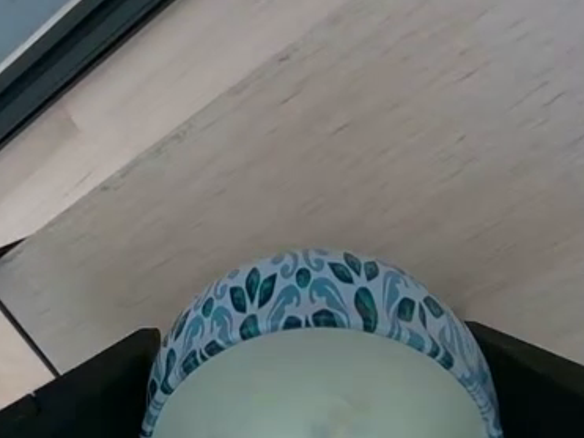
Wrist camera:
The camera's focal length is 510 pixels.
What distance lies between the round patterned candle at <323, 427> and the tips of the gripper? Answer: 3.0 centimetres
